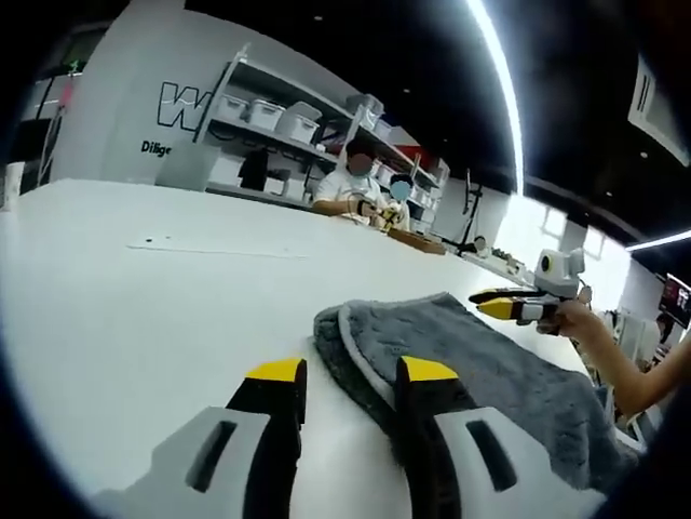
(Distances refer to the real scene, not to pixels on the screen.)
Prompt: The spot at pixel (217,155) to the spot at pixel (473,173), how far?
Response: 554.5 cm.

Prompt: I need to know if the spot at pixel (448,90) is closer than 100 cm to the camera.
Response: No.

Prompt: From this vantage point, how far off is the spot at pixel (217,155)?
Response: 128.1 cm.

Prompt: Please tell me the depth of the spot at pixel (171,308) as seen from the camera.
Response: 13.3 cm.

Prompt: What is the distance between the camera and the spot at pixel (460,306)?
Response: 29.6 cm.

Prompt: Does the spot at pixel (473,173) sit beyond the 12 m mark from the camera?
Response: No.

